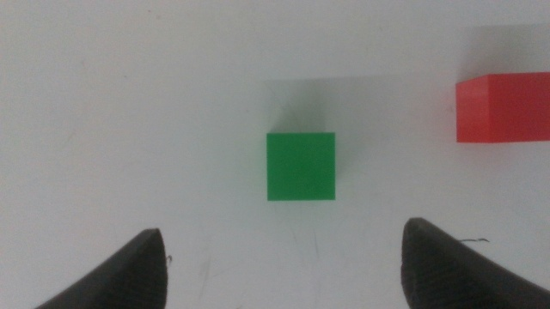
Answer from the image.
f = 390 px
The end effector reaches the red cube near (503, 106) with its fingertips after moving 6 inches to the right, 0 inches up and 6 inches forward.
The camera depth at the green cube near (300, 166) is 11 inches.
